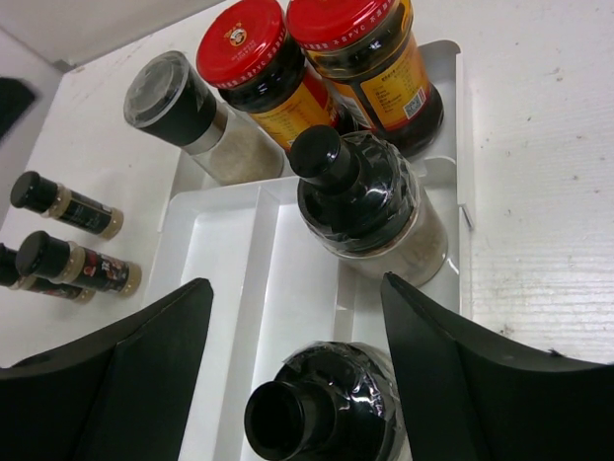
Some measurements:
At what distance from the camera does the black-capped jar at (x=323, y=414) appear?
1: 27.1cm
2: 6.9cm
3: 53.9cm
4: 13.6cm
4

How far back from the lens is point (x=296, y=450)?
1: 65.1cm
2: 21.6cm
3: 37.5cm
4: 12.4cm
4

Between point (x=453, y=14) and point (x=167, y=59), which is nearer the lens?
1: point (x=453, y=14)
2: point (x=167, y=59)
2

Is point (x=524, y=25) or is point (x=384, y=110) the farther one from the camera?
1: point (x=384, y=110)
2: point (x=524, y=25)
2

Compute the norm of the vector from point (x=453, y=14) to point (x=21, y=129).
1: 76.7cm
2: 26.9cm
3: 15.9cm
4: 45.4cm
1

So how far away from us is point (x=483, y=452) in this picture?
1: 4.4cm
2: 6.6cm
2

